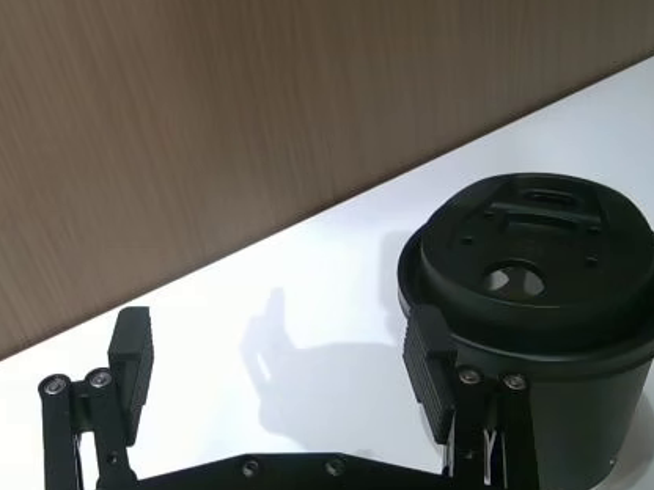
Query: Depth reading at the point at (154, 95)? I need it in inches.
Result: 13.6 inches.
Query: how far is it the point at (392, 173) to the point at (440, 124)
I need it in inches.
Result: 2.1 inches.
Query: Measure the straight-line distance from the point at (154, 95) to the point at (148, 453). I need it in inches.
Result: 7.7 inches.
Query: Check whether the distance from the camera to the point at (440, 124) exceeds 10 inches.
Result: Yes.
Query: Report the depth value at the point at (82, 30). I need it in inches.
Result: 12.1 inches.
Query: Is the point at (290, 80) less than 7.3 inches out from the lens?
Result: No.
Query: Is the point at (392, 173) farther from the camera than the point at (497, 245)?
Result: Yes.
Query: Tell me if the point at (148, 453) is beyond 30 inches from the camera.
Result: No.
